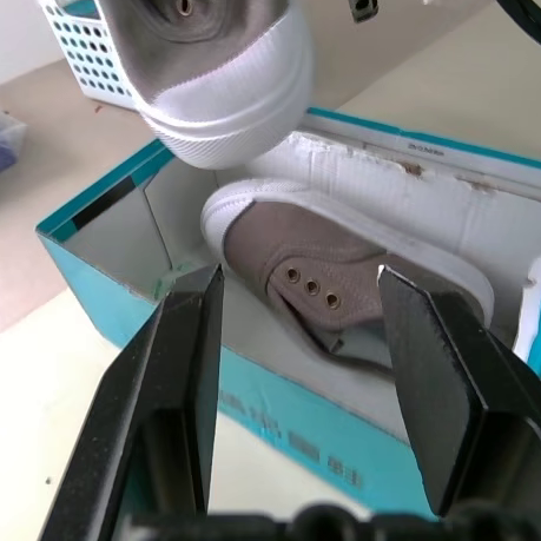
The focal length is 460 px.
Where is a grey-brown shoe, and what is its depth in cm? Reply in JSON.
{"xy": [304, 249], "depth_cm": 23.3}
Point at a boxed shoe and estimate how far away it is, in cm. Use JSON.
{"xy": [495, 222], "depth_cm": 21.3}
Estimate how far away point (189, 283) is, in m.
0.086
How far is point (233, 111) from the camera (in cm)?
15.7
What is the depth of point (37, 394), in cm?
26.0
